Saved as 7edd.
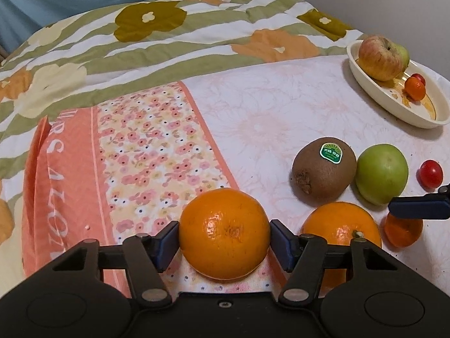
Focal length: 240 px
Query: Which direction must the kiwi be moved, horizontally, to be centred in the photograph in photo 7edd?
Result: Left.
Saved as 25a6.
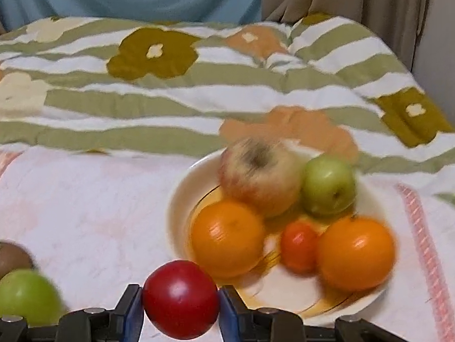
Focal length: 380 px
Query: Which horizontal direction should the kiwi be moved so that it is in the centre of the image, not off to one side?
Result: Right.
